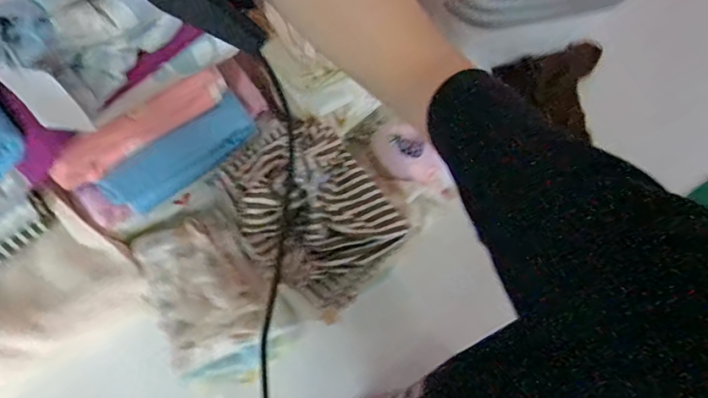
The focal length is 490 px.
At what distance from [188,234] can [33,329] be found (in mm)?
174

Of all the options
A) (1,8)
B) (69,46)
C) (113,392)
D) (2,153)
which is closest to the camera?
(1,8)

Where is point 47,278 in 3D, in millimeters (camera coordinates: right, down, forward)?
(-328, 85, 527)

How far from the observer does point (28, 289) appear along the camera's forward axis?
52.6 cm

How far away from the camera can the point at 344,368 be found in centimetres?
53.5

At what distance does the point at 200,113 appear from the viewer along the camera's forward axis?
1.774 ft

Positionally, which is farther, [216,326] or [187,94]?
[187,94]

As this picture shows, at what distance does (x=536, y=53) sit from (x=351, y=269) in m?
0.434

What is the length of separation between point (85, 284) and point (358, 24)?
40.7cm

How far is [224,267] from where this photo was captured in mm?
503

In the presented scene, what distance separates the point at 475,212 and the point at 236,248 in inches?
11.40

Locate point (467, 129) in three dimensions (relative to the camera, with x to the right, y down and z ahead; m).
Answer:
(0.069, -0.042, 0.296)

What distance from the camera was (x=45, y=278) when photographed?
20.81 inches

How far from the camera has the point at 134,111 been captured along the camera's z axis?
0.507 meters

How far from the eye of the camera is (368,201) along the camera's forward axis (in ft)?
1.693

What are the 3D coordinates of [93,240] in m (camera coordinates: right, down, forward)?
(-0.280, 0.045, 0.529)

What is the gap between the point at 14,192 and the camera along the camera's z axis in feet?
1.550

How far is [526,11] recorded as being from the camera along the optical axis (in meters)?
0.535

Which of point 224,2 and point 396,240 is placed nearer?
point 224,2

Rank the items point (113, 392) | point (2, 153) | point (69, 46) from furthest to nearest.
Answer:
1. point (113, 392)
2. point (2, 153)
3. point (69, 46)

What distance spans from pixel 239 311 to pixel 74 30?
0.280 metres

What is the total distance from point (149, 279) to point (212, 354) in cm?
11.4

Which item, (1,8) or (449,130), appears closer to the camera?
(449,130)
